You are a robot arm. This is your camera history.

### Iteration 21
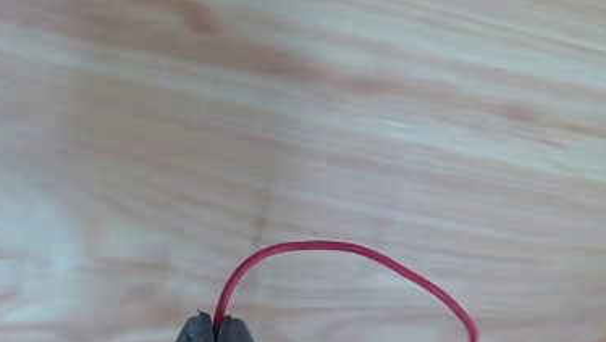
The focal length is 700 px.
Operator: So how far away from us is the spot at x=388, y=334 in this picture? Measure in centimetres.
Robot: The camera is separated from the spot at x=388, y=334 by 24.7 cm.

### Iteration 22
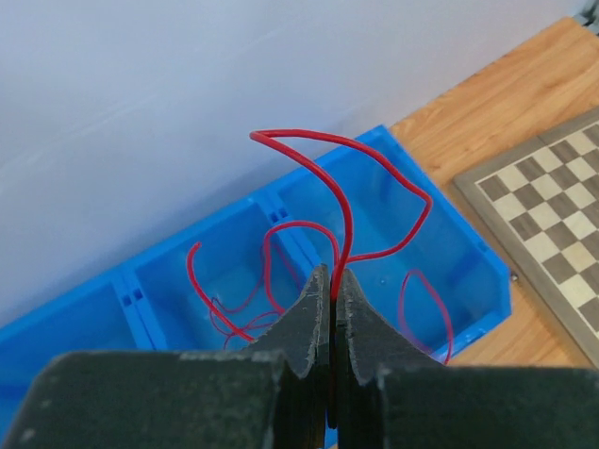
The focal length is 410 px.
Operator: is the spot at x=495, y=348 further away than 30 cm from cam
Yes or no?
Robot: Yes
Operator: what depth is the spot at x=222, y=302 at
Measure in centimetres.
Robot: By my estimate, the spot at x=222, y=302 is 48.3 cm from the camera.
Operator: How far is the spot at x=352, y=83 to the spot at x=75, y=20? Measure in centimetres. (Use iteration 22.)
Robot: Measured in 3D, the distance from the spot at x=352, y=83 to the spot at x=75, y=20 is 27.9 cm.

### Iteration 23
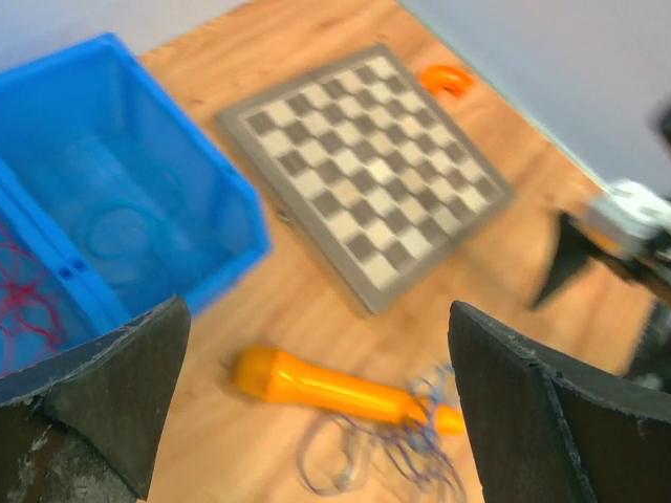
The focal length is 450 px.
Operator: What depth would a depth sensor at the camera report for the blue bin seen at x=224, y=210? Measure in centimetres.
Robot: The blue bin seen at x=224, y=210 sits 42.6 cm from the camera.
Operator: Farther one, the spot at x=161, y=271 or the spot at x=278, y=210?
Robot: Comparing the spot at x=278, y=210 and the spot at x=161, y=271, the more distant object is the spot at x=278, y=210.
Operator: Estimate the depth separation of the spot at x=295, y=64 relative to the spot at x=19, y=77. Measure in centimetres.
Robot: Relative to the spot at x=19, y=77, the spot at x=295, y=64 is further back by 25.5 cm.
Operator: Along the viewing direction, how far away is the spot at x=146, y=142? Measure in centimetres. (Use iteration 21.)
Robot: Relative to the camera, the spot at x=146, y=142 sits at a depth of 21.4 cm.
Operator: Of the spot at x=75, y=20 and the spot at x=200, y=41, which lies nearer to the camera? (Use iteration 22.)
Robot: Of the spot at x=75, y=20 and the spot at x=200, y=41, the shallower in depth is the spot at x=75, y=20.
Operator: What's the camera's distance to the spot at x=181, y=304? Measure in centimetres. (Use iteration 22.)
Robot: The z-distance from the camera to the spot at x=181, y=304 is 47.6 cm.
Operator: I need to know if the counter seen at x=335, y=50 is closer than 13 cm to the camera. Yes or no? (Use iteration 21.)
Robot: No
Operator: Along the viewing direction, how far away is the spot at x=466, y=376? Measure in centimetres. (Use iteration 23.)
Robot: The estimated depth of the spot at x=466, y=376 from the camera is 13.1 cm.
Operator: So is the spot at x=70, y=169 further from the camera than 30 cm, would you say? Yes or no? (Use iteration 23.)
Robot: Yes
